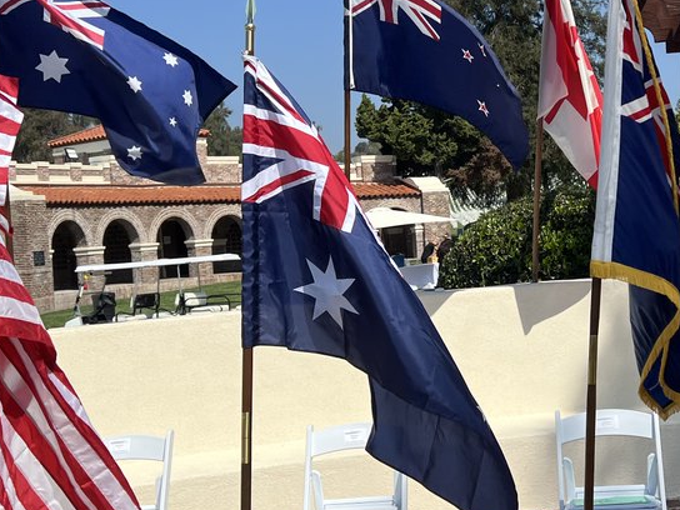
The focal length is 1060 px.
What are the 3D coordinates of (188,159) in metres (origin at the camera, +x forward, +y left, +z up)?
(6.34, 0.86, 0.55)

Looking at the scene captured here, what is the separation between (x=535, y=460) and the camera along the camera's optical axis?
7790 mm

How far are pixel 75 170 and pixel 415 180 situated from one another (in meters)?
15.4

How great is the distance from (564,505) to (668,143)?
2.41m

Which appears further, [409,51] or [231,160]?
[231,160]

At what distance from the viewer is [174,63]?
250 inches

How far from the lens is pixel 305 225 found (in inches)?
166

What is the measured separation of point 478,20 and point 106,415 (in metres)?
34.2

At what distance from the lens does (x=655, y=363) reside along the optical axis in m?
4.06

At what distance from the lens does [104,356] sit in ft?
24.8

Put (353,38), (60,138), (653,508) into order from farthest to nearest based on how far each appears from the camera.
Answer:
(60,138)
(353,38)
(653,508)

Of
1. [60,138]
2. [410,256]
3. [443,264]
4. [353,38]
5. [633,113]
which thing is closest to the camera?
[633,113]

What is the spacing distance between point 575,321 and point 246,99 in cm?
472

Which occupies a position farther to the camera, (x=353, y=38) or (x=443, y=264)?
(x=443, y=264)

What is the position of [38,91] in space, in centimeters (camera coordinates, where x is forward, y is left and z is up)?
(624, 166, 91)

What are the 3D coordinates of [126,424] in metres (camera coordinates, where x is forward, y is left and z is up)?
(7.63, 1.44, -1.17)

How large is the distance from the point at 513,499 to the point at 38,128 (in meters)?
70.7

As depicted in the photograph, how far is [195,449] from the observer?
310 inches

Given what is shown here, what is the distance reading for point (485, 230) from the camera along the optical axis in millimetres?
10741

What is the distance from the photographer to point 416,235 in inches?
1909

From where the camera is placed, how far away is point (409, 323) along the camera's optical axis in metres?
4.14

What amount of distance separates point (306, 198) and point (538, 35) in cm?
3577
